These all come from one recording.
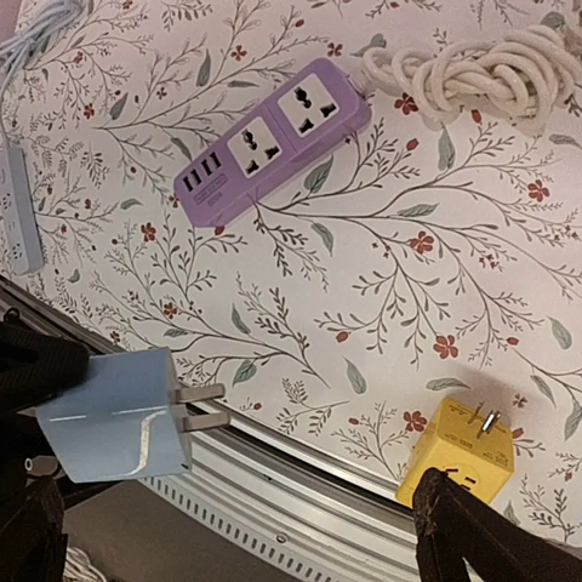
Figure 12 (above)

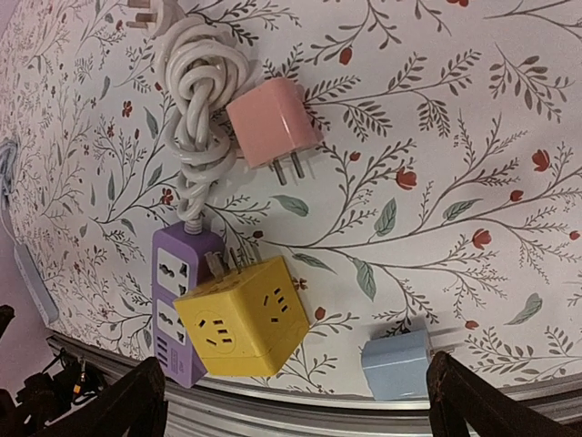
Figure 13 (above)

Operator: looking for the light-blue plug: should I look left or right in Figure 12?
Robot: Left.
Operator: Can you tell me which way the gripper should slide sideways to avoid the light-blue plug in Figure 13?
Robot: Left.
